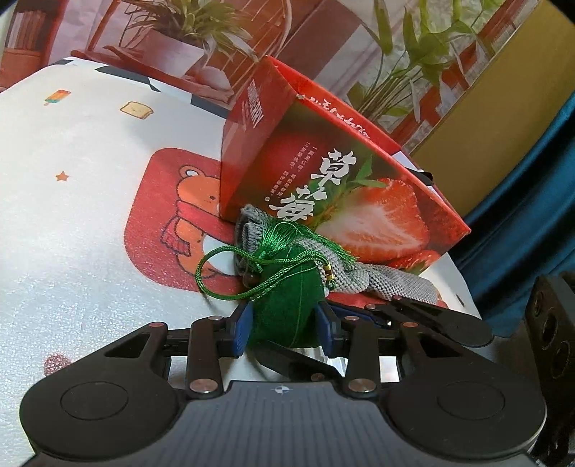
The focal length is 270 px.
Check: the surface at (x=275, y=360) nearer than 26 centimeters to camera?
yes
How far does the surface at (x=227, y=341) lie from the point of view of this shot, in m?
0.093
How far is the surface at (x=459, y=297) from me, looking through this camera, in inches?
19.3
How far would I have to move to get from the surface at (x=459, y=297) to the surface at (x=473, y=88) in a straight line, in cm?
62.7
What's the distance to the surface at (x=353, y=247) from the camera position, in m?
0.289
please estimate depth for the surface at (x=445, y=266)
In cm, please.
56.2
